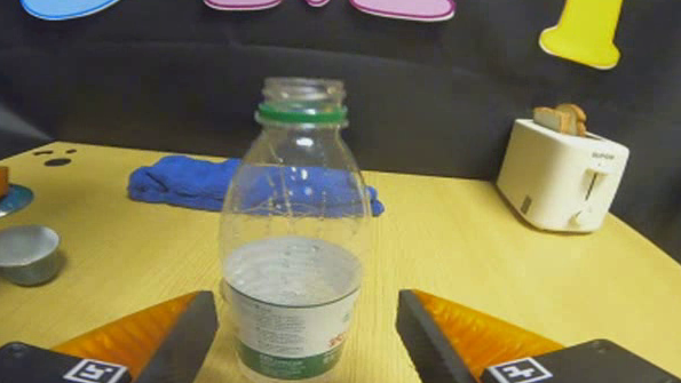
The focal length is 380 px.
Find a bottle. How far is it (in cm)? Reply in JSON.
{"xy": [298, 205], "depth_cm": 15.3}
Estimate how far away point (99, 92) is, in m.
0.66
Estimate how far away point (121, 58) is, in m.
0.64
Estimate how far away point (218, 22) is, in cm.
59.6
